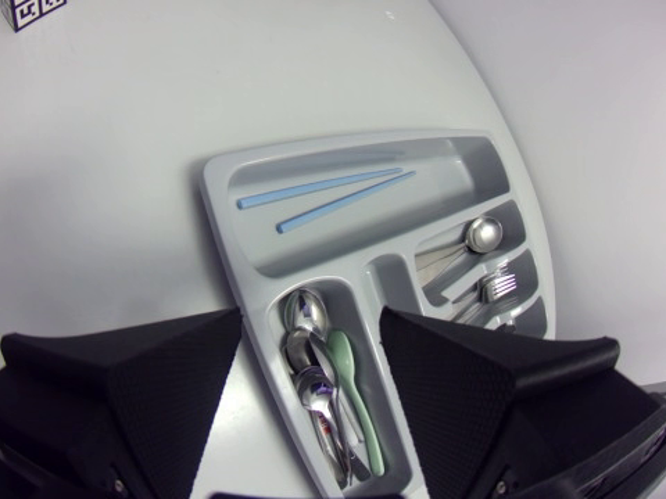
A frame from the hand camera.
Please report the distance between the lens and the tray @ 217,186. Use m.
About 0.173 m
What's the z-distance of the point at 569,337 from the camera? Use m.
About 0.606 m
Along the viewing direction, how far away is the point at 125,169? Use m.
About 0.170 m
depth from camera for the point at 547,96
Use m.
About 0.497 m
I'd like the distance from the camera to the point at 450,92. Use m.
About 0.447 m
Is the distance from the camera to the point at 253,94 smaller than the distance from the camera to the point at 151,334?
No
